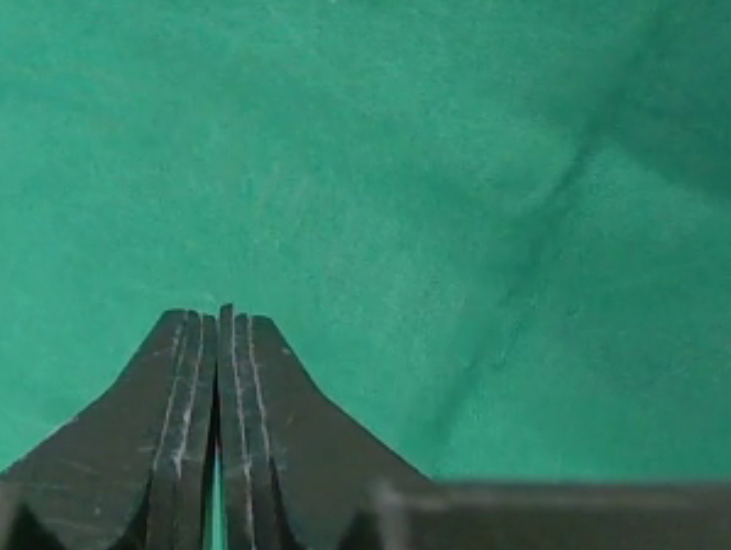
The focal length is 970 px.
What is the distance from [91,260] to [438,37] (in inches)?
5.24

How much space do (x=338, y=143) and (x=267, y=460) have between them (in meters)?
0.140

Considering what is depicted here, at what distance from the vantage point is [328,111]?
21.5cm

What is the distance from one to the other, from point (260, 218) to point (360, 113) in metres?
0.043

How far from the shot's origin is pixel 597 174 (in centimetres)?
19.4

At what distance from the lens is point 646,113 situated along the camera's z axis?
184mm

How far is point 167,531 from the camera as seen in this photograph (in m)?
0.073

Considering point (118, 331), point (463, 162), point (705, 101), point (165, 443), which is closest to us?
point (165, 443)

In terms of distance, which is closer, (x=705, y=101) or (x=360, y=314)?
(x=705, y=101)

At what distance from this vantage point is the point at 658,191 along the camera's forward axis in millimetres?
190

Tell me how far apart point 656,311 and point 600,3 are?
0.062 m

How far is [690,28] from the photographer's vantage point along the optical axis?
17.4cm

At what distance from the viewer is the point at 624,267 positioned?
0.657ft

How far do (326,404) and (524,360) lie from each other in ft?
0.410

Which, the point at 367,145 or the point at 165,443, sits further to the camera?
the point at 367,145

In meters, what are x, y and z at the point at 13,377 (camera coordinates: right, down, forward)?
(-0.123, 0.036, 0.326)

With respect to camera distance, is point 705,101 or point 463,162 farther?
point 463,162

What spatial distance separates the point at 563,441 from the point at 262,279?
8.1cm

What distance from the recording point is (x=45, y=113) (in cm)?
26.0

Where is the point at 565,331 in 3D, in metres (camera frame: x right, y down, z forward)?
(0.041, 0.011, 0.213)

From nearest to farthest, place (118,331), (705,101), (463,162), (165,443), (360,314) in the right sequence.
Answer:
1. (165,443)
2. (705,101)
3. (463,162)
4. (360,314)
5. (118,331)

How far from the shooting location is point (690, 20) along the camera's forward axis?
0.568 feet

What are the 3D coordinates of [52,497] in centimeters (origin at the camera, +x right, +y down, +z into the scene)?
(-2.4, 1.7, 7.4)
